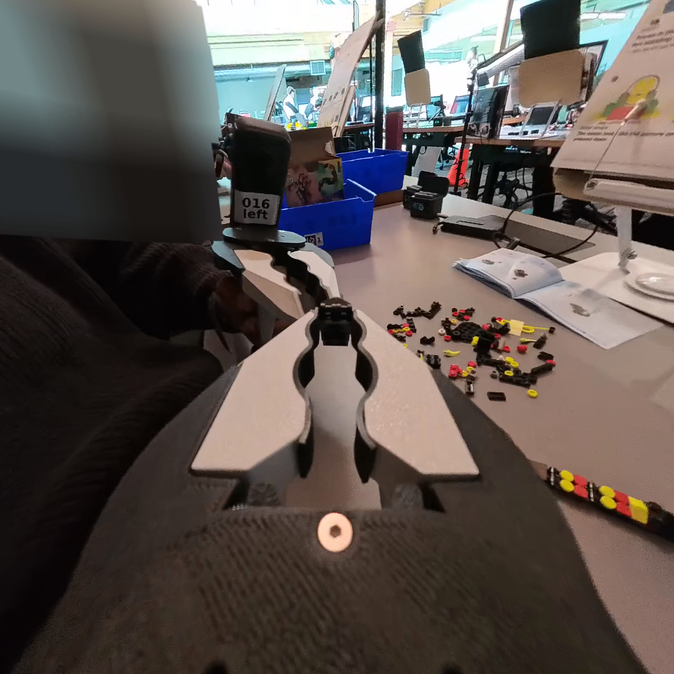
Relative to the camera, the open instruction booklet located at (547, 288) sits at a depth of 17.2 in.
Measured from the camera, the point at (408, 88) sits behind the point at (106, 649) by 94.6 in.
The vector from the point at (653, 144) to the open instruction booklet located at (547, 288) has a length of 7.4 in.
Measured from the camera, the point at (640, 363) is 12.3 in away.
Measured from the camera, the point at (626, 65) is 14.0 in away.
By my estimate, the point at (290, 53) is 191.2 in from the camera.
Relative to the camera, the point at (653, 144) sits at a depth of 12.9 in.
